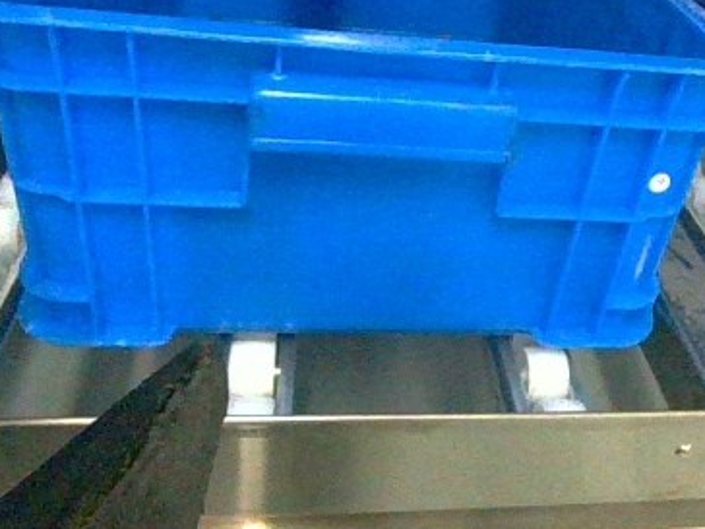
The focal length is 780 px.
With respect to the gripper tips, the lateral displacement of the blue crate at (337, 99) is 5 cm to the left.
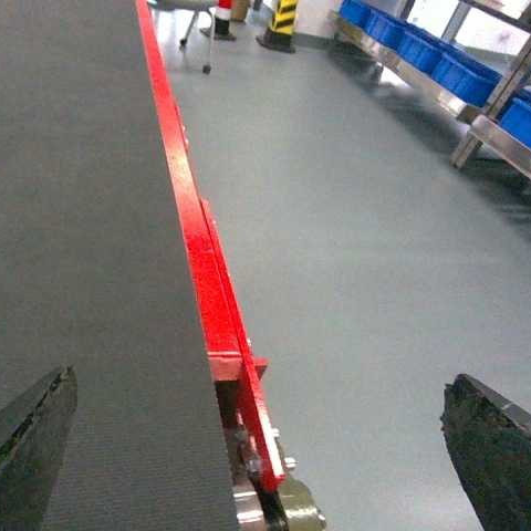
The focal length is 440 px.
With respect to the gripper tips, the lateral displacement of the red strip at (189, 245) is 3 cm to the left.
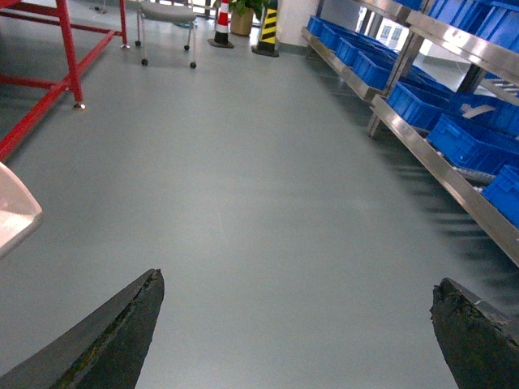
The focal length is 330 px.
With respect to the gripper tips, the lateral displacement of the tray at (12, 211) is 17 cm to the left.
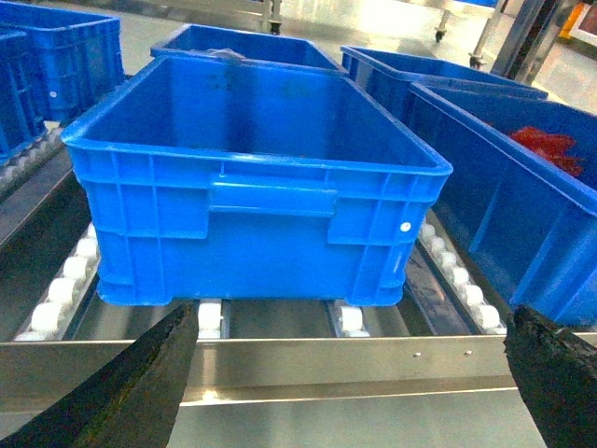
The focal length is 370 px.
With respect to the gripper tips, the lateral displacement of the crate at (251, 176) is 5 cm to the left.
